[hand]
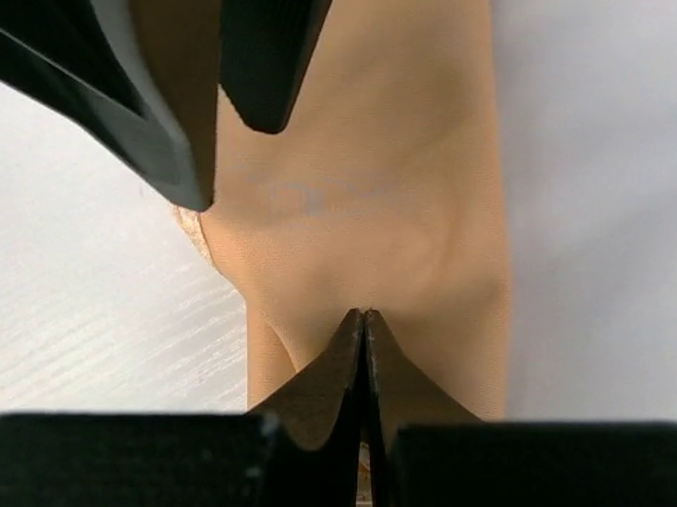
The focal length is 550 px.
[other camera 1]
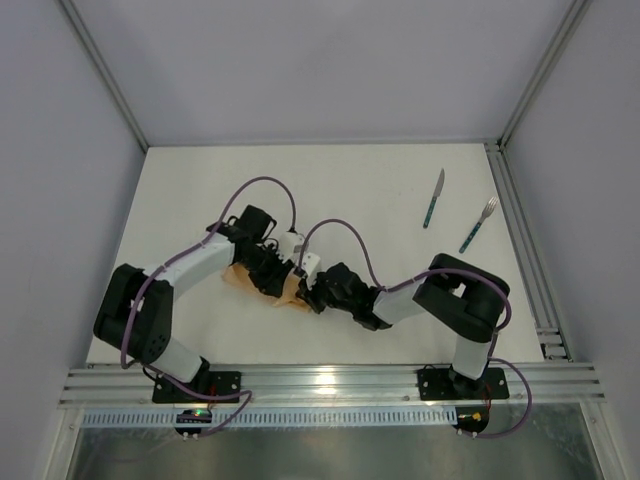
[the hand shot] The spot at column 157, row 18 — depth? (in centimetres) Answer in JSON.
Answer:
{"value_cm": 7}
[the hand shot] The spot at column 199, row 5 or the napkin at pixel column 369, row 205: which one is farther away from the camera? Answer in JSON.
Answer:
{"value": "napkin at pixel column 369, row 205"}
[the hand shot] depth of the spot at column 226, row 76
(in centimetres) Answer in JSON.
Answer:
{"value_cm": 13}
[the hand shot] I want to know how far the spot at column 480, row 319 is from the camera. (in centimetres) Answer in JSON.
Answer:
{"value_cm": 15}
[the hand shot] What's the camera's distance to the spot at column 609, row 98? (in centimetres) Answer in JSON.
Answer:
{"value_cm": 17}
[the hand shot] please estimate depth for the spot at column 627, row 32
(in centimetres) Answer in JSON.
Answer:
{"value_cm": 17}
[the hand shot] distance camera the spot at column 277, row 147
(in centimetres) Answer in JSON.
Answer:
{"value_cm": 17}
